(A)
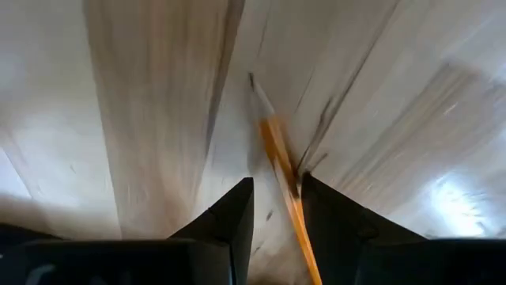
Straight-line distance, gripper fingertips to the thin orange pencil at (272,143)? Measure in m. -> Around 0.025 m.
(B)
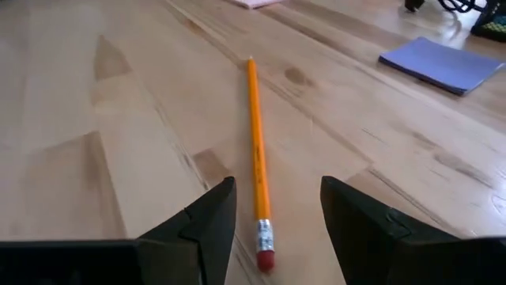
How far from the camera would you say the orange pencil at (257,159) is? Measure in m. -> Around 0.150 m.
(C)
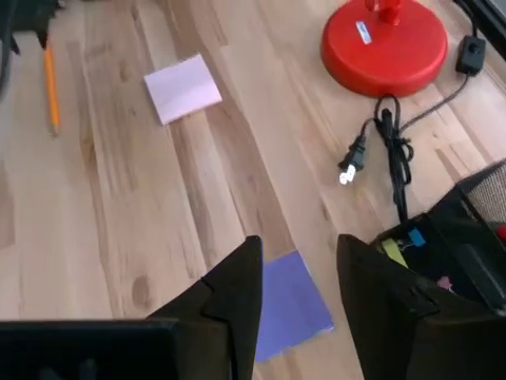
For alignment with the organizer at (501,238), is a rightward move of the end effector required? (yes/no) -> Yes.
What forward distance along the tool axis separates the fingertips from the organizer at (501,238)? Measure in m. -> Around 0.130 m.
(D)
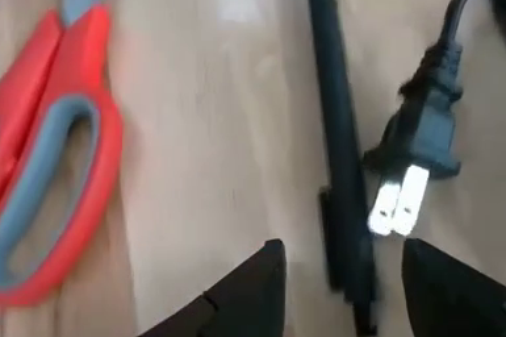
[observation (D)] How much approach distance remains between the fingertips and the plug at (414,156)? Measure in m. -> Around 0.010 m.
